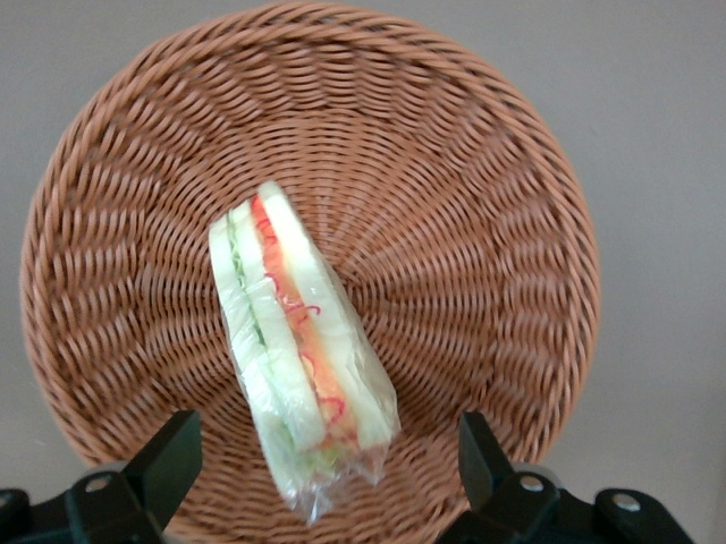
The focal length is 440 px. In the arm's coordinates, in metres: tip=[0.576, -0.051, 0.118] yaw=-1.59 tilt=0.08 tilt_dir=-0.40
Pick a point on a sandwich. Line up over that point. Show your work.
Sandwich: pixel (298, 363)
Going straight down, the gripper lands at: (334, 413)
Gap right in the picture: about -0.014 m
Gap up in the picture: about 0.017 m
Picture right, in the arm's axes = (cos(yaw), sin(yaw)) = (cos(-1.59), sin(-1.59)) = (-0.019, -1.000)
Picture up, in the arm's axes = (-sin(yaw), cos(yaw)) = (1.000, -0.019)
Move = gap right * picture right + gap up * picture up = -0.014 * (-0.019, -1.000) + 0.017 * (1.000, -0.019) = (0.017, 0.014) m
Target = tip + move = (0.576, -0.051) + (0.017, 0.014) = (0.593, -0.037) m
Distance to move = sqrt(0.017^2 + 0.014^2) = 0.022 m
Lined up to begin with (within 0.02 m)? 0.022 >= 0.02, so no
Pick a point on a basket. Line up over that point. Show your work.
Basket: pixel (475, 204)
Going straight down, the gripper lands at: (334, 413)
Gap right in the picture: about 0.082 m
Gap up in the picture: about 0.085 m
Picture right, in the arm's axes = (cos(yaw), sin(yaw)) = (cos(-1.59), sin(-1.59)) = (-0.019, -1.000)
Picture up, in the arm's axes = (-sin(yaw), cos(yaw)) = (1.000, -0.019)
Move = gap right * picture right + gap up * picture up = 0.082 * (-0.019, -1.000) + 0.085 * (1.000, -0.019) = (0.083, -0.084) m
Target = tip + move = (0.576, -0.051) + (0.083, -0.084) = (0.659, -0.135) m
Distance to move = sqrt(0.083^2 + (-0.084)^2) = 0.118 m
Lined up to begin with (within 0.02 m)? 0.118 >= 0.02, so no
